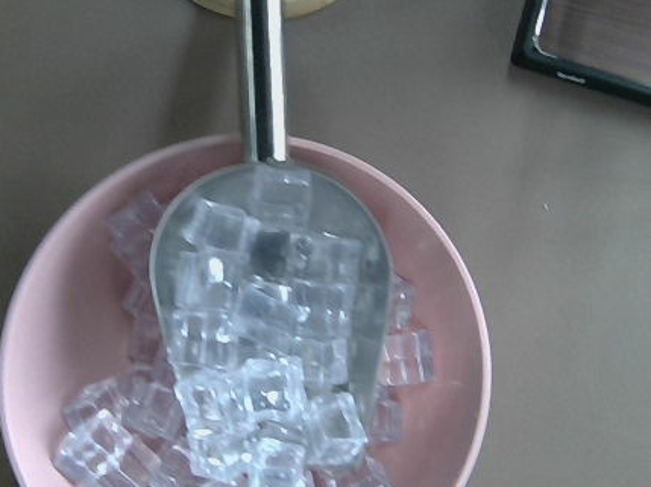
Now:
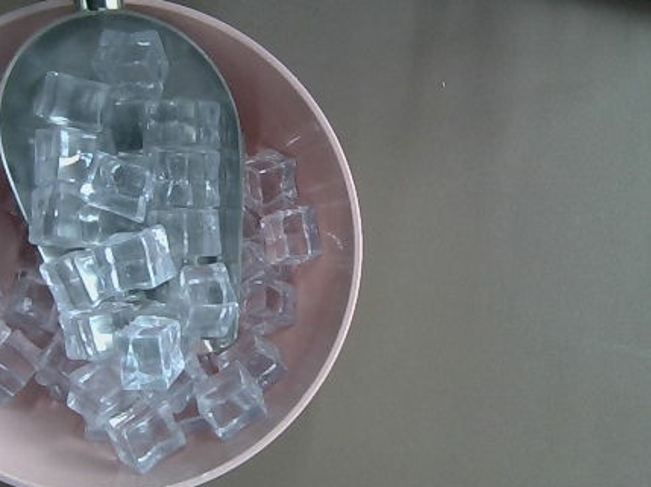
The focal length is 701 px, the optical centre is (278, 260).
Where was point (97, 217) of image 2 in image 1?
[233, 338]
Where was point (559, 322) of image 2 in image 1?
[640, 445]
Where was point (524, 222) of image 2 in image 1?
[613, 345]
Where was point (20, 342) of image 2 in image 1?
[139, 448]
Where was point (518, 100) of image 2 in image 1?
[615, 227]
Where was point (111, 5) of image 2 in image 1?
[279, 156]
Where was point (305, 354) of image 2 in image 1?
[417, 481]
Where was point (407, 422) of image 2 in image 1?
out of view
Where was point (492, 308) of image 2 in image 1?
[577, 428]
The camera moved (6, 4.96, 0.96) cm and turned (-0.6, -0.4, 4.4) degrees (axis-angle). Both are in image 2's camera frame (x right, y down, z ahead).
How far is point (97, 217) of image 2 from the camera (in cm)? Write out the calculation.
Match in image 1: (233, 338)
Lens distortion: small
Corrected for the turn = (233, 338) rotated by (0.6, 0.4, -4.4) degrees = (244, 334)
Disparity in x = 244 - 97 = 147 px
Pixels from centre = 244 - 278 = -34 px
Depth = (focal length * move right - pixels from centre * move ahead) / disparity = (701 * 6 - (-34) * 0.96) / 147 = (4206 - (-32.64)) / 147 = 4238.64 / 147 = 28.8 cm
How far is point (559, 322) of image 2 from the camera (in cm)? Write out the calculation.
Match in image 1: (640, 445)
Lens distortion: small
Corrected for the turn = (640, 445) rotated by (0.6, 0.4, -4.4) degrees = (658, 409)
Disparity in x = 658 - 559 = 99 px
Pixels from centre = 658 - 278 = 380 px
Depth = (focal length * move right - pixels from centre * move ahead) / disparity = (701 * 6 - 380 * 0.96) / 99 = (4206 - 364.8) / 99 = 3841.2 / 99 = 38.8 cm
